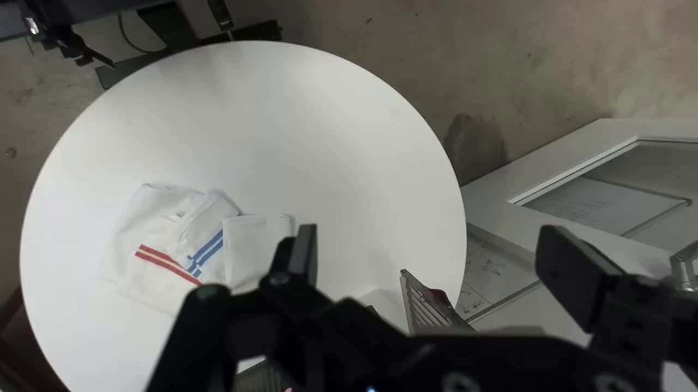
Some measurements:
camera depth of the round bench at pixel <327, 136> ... 79.6 centimeters
